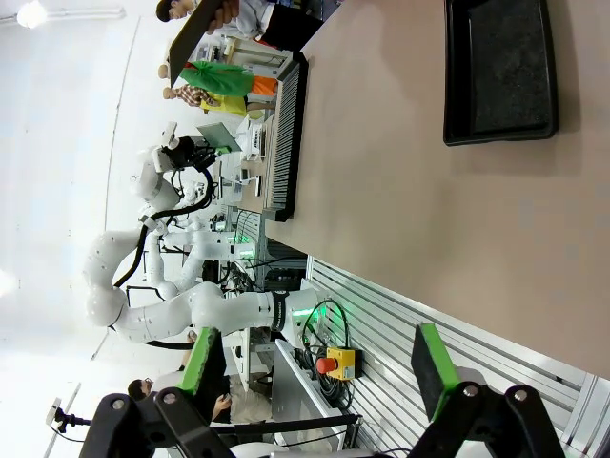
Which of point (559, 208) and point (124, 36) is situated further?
point (124, 36)

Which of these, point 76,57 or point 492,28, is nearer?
point 492,28

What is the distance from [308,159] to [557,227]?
665mm

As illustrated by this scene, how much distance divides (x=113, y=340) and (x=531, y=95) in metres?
6.077

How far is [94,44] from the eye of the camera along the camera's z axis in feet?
13.524

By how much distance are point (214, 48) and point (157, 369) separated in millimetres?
4863

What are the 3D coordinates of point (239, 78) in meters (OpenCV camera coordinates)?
(-0.754, -1.775, 3.544)

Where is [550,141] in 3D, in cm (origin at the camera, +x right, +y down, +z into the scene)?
(21.2, -8.2, 23.8)

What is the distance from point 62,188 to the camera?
176.18 inches

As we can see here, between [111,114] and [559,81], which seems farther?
[111,114]

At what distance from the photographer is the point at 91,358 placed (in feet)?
13.613

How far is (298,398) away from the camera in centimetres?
105.8

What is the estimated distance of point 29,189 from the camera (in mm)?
4241

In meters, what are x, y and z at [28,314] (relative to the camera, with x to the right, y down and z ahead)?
(-4.903, 1.370, 4.507)

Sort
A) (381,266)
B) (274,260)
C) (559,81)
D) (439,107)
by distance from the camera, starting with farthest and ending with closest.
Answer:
(274,260), (381,266), (439,107), (559,81)

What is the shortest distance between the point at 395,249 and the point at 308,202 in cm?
38.3

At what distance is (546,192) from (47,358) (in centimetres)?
555.0

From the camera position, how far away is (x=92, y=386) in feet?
11.321

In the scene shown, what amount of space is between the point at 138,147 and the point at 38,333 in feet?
11.689

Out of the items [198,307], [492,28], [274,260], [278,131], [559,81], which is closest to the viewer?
[559,81]

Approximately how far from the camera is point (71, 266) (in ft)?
15.526

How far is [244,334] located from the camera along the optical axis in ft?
7.320

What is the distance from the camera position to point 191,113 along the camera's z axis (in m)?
4.970
